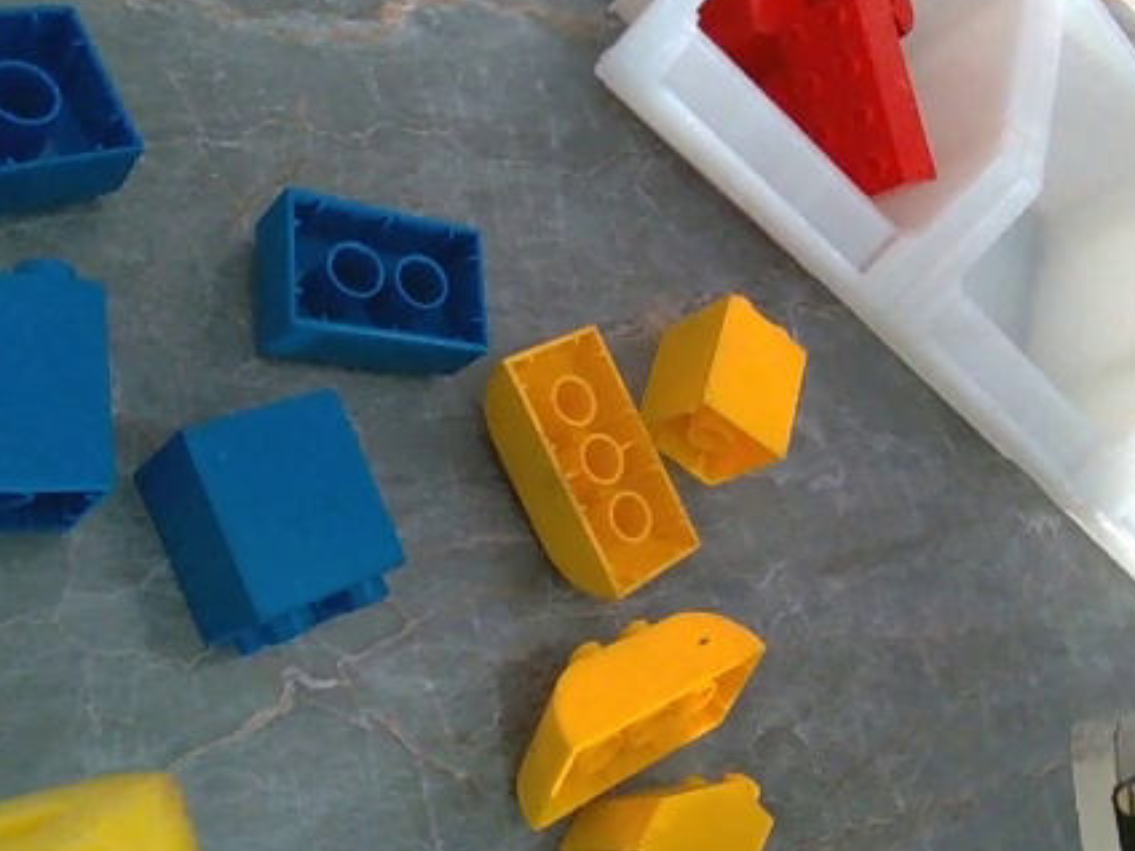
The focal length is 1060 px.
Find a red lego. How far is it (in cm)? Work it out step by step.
Location: (852, 97)
Edge pixels: (824, 0), (876, 194)
Span in pixels = sqrt((876 - 824)**2 + (194 - 0)**2) = 201 px
True span ~ 6.2 cm
Depth = focal length * true span / span in pixels = 1060 * 6.2 / 201 = 32.7 cm
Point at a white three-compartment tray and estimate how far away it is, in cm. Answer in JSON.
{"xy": [1085, 285], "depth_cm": 45.8}
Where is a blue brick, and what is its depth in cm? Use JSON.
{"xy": [14, 116], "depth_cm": 20.3}
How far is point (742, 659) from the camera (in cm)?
25.7
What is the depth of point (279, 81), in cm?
25.7
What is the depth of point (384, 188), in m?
0.269
